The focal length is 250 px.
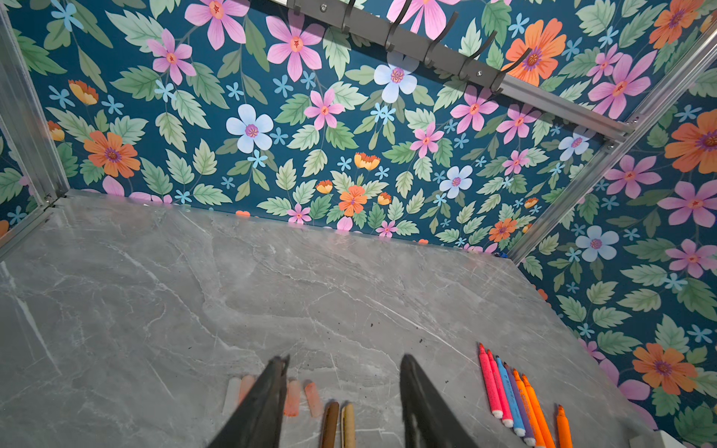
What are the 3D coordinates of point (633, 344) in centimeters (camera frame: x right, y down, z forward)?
(65.8, 24.8, 56.7)

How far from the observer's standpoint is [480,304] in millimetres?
598

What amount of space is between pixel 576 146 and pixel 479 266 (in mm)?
367

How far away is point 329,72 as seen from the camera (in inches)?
18.17

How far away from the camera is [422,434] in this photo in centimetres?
7.7

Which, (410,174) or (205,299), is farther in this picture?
(410,174)

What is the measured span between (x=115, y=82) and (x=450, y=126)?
0.635 m

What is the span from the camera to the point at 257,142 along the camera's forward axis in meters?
0.514

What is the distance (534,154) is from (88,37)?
91.1 centimetres

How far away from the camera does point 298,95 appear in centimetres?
47.6

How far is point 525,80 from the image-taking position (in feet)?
1.690

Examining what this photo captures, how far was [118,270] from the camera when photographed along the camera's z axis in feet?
1.300

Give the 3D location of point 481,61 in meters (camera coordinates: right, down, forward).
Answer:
(0.264, -0.298, 0.480)

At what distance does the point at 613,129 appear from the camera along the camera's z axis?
577 mm

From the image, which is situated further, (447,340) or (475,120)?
(475,120)

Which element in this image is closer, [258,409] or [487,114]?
[258,409]

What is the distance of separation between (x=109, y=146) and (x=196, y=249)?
0.817 feet
